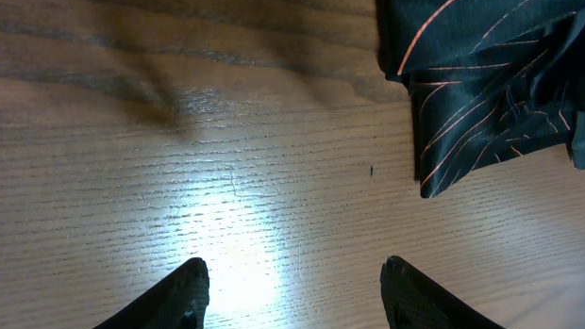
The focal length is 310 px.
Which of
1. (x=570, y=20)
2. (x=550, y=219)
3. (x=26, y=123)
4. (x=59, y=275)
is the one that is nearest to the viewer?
(x=26, y=123)

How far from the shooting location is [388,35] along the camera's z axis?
138mm

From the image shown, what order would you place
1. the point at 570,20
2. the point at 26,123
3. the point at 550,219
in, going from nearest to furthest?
the point at 26,123 < the point at 570,20 < the point at 550,219

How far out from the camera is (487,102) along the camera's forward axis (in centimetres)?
16.7

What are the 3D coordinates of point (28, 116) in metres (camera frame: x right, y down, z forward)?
(-0.094, -0.017, 0.109)

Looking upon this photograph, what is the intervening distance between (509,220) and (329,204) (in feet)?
0.48

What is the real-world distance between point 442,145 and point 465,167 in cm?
2.7

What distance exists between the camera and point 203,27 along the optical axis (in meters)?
0.12

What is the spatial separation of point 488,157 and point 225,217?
0.16m

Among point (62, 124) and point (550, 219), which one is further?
point (550, 219)

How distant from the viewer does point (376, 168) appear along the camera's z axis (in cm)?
16.4

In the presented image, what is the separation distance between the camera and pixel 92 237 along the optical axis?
0.433 feet

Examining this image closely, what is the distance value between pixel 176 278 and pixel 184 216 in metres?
0.07

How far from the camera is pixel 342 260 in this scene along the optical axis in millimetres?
181

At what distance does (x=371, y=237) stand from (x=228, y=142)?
0.10 metres

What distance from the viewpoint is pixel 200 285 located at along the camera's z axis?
3.52 inches

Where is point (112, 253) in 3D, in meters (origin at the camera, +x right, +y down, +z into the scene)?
(-0.080, 0.040, 0.137)

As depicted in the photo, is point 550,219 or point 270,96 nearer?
point 270,96

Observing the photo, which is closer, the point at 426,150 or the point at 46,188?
the point at 46,188

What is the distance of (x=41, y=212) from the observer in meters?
0.12

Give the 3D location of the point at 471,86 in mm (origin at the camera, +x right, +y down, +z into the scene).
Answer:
(94, -41, 159)

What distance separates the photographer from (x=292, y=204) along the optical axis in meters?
0.16

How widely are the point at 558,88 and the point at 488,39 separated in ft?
0.23
